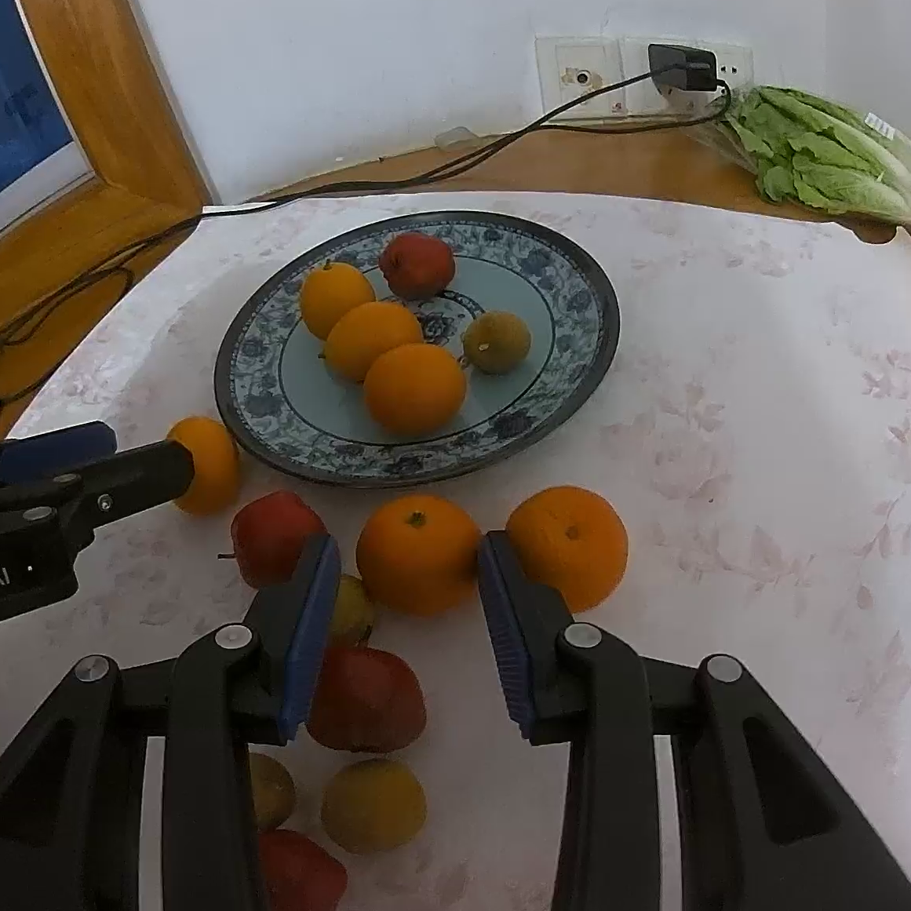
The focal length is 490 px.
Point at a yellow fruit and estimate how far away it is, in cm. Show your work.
Position in the image: (333, 289)
Opposite edges: (302, 318), (360, 272)
Size in the image = √((360 - 302)² + (318 - 272)²) = 74 px
Actual size ≈ 3.2 cm
Distance from the camera = focal length × actual size / size in the image = 490 × 3.2 / 74 = 21.2 cm
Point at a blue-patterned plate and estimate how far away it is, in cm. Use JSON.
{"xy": [289, 413], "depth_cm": 19.2}
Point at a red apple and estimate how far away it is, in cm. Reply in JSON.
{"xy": [272, 530], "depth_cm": 13.4}
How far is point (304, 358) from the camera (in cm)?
21.6
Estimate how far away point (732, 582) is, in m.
0.12
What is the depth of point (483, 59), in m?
0.34
